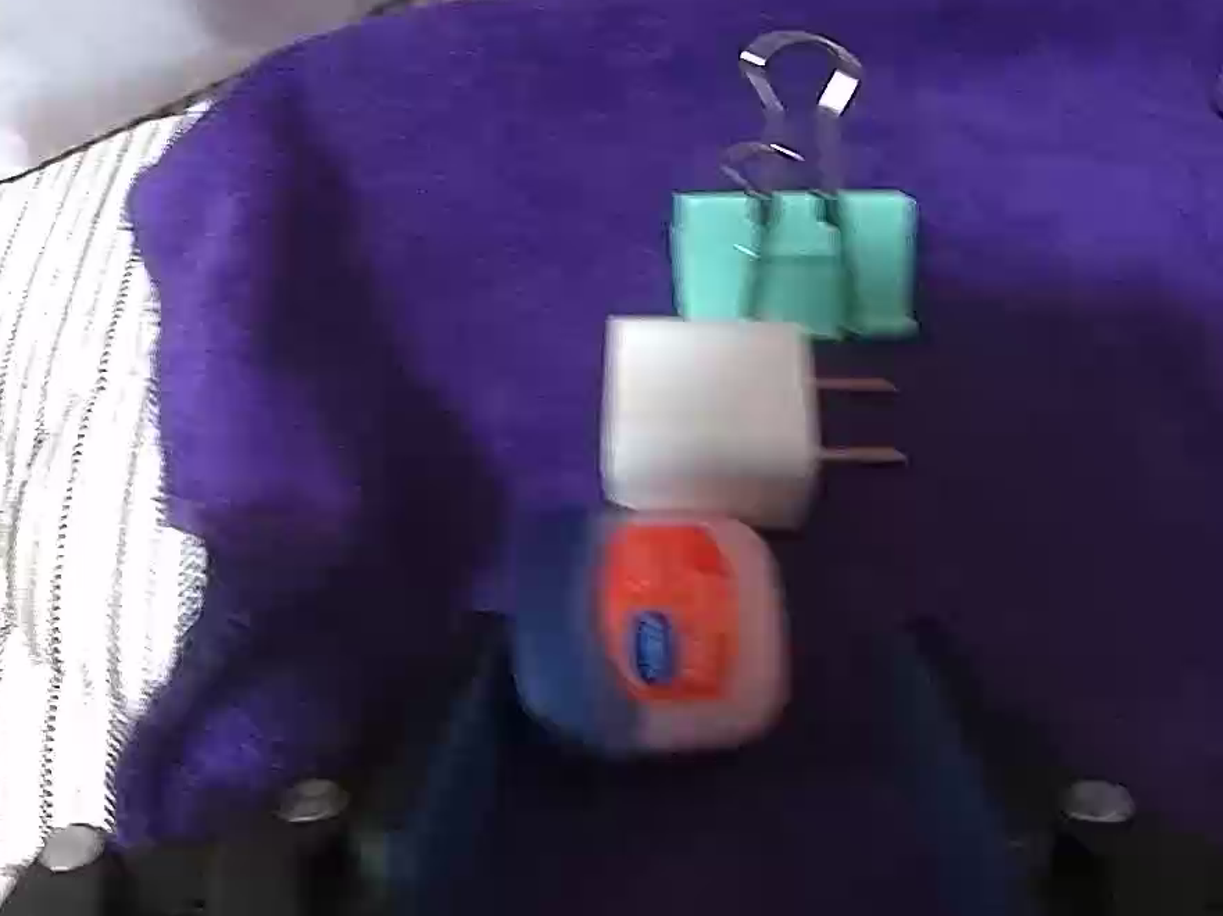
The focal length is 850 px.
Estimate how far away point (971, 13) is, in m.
0.178
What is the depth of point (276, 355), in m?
0.113
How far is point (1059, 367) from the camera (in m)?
0.153
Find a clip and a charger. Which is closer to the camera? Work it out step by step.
Clip: at (794, 263), depth ≈ 14.6 cm
Charger: at (708, 439), depth ≈ 11.5 cm
Comparison: 11.5 < 14.6
Closer: charger
